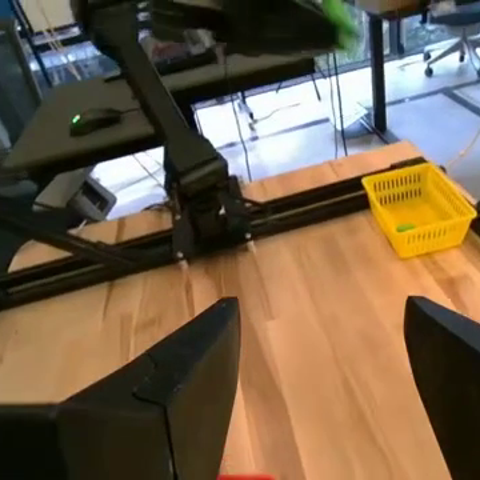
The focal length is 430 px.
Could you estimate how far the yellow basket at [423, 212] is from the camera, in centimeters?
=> 66.7 centimeters.
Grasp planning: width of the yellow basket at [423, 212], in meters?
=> 0.122 meters.
